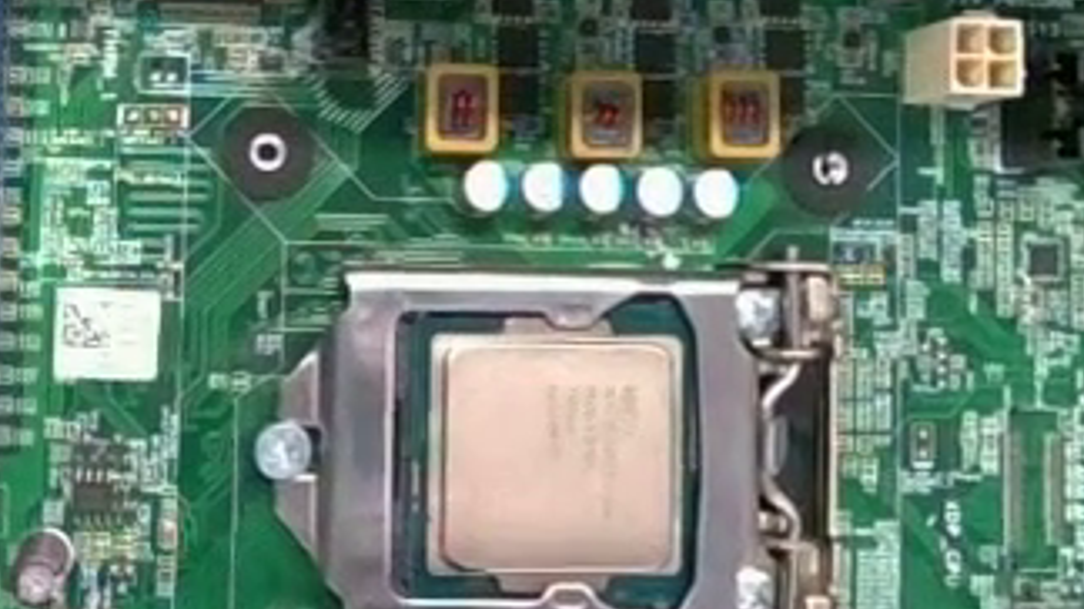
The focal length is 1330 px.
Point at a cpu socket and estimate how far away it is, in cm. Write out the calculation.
Location: (563, 460)
Opposite edges: (319, 460), (831, 460)
Size in pixels = 831 − 319 = 512 px
Real size ≈ 6.8 cm
Distance = focal length × real size / size in pixels = 1330 × 6.8 / 512 = 17.7 cm
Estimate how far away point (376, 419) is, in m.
0.168
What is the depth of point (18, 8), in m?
0.172
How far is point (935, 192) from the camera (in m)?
0.179
